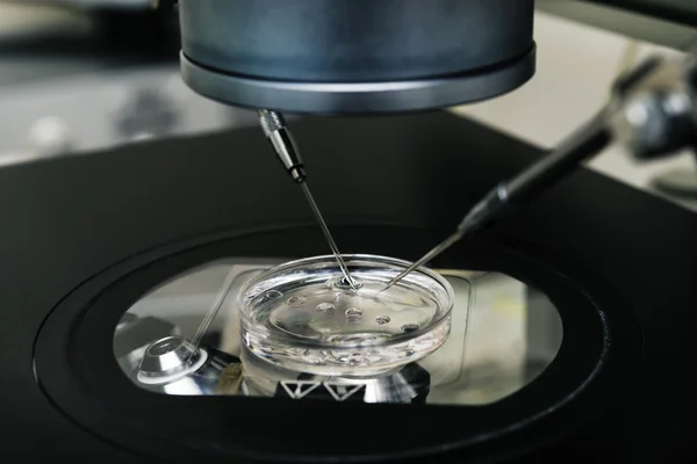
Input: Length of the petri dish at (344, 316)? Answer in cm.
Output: 5.4 centimeters
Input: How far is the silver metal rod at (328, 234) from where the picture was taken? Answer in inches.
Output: 15.8 inches
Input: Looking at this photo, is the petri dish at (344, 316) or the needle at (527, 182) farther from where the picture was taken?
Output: the petri dish
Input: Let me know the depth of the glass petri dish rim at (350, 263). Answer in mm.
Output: 402 millimeters
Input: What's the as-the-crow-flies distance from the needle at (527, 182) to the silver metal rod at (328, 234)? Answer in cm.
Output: 9.2 centimeters
